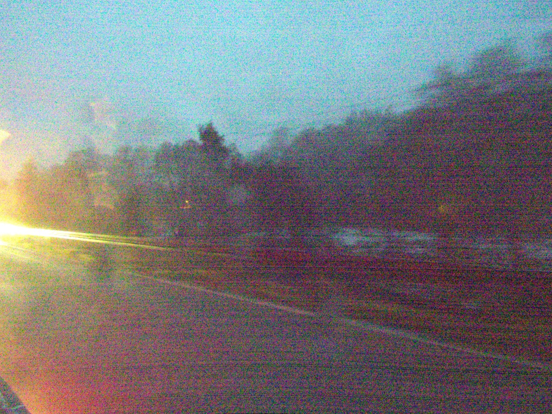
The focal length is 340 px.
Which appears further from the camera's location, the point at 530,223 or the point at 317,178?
the point at 317,178

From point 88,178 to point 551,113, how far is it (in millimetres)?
78679

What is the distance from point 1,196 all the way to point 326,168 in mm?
58595

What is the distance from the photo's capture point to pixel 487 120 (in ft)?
58.2

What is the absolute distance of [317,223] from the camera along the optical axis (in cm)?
3463

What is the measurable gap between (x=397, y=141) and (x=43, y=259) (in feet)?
90.0

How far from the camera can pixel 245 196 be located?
43406mm

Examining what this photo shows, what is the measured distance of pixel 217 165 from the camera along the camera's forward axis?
224ft

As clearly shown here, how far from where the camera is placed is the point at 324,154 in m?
44.6

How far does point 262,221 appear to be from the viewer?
45.0 meters

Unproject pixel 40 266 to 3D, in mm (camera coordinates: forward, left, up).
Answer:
(9735, 6840, -1684)

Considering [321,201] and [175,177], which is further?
[175,177]

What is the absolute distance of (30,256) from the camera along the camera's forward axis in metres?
12.3

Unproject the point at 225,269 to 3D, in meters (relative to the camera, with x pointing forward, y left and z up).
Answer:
(39.62, 5.84, -7.04)

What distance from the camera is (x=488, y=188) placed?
20150mm

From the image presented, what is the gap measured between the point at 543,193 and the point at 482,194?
31.2 feet

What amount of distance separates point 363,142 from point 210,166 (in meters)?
30.3

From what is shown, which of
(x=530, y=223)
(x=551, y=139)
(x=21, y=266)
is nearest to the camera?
(x=21, y=266)

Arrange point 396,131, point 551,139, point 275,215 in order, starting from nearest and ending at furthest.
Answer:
point 551,139 → point 396,131 → point 275,215

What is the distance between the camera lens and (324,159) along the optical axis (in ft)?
145

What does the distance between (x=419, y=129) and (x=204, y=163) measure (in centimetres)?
4701

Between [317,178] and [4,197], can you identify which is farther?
[4,197]

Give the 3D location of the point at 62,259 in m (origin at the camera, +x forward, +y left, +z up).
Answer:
(11.08, 7.01, -1.69)
